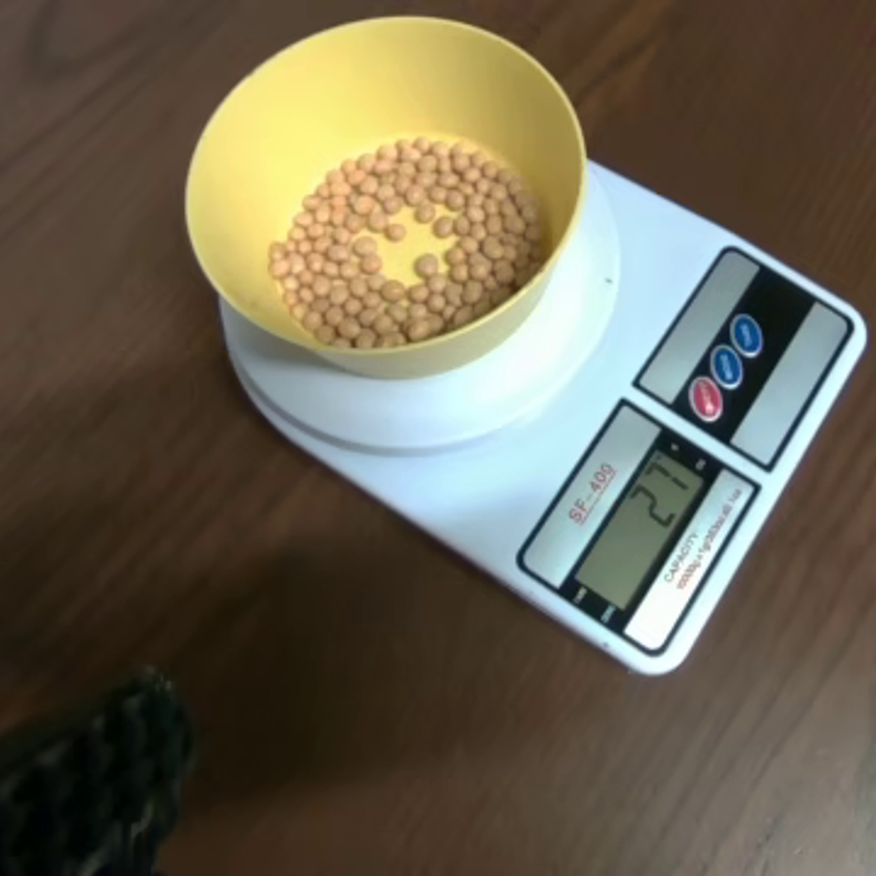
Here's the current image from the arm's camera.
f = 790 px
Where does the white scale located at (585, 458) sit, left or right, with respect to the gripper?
Right!
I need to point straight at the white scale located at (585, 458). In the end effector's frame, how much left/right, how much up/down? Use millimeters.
The alignment correction needed for the white scale located at (585, 458) in the gripper frame is 13 millimeters right and 50 millimeters down.
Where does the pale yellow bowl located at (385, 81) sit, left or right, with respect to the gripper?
Left!
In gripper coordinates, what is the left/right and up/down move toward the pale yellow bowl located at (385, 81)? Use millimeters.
Move the gripper 54 millimeters left and 64 millimeters up.
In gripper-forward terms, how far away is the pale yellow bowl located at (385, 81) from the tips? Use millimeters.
Approx. 223 millimeters.
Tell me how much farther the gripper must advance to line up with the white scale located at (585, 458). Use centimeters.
16.3 centimeters along the approach axis.
